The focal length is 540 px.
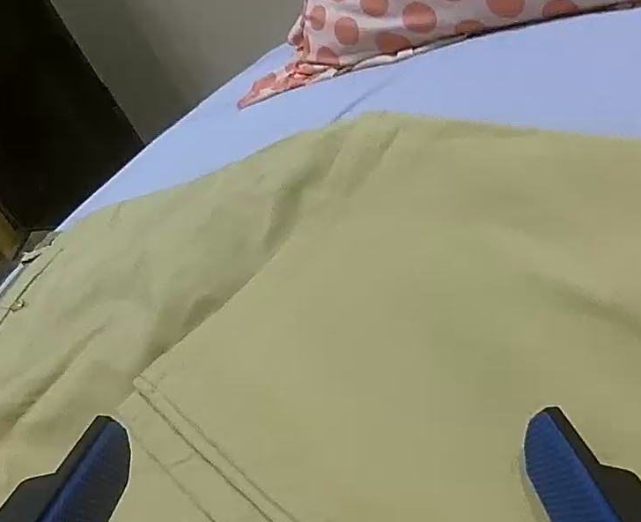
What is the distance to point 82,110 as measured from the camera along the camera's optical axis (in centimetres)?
92.1

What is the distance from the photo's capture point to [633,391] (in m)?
0.125

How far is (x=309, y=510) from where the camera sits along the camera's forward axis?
14.7 cm

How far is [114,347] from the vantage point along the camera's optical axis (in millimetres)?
256

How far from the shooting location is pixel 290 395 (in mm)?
186

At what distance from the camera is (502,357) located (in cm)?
15.7

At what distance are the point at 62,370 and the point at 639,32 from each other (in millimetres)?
395

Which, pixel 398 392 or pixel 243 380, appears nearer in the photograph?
pixel 398 392

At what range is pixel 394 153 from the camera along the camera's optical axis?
259 mm

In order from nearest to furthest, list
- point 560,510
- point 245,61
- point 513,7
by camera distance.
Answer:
1. point 560,510
2. point 513,7
3. point 245,61

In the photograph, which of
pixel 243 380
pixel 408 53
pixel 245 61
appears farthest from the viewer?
pixel 245 61

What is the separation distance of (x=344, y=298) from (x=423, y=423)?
0.233ft

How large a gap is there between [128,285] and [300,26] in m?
0.388

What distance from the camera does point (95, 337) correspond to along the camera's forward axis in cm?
27.2

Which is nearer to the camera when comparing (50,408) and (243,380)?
(243,380)

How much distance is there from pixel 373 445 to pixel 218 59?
2.904 ft

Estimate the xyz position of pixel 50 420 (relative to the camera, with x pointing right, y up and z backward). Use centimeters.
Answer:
(-12.7, -7.4, -22.5)

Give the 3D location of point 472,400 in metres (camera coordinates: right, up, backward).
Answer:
(0.044, -0.041, -0.151)

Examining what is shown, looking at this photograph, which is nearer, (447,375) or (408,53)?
(447,375)

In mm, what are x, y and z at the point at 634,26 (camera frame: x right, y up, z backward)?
(205, 155, -290)

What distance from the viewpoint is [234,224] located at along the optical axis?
29.4 cm

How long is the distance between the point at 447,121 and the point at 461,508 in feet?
0.607

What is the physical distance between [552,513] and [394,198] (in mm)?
169
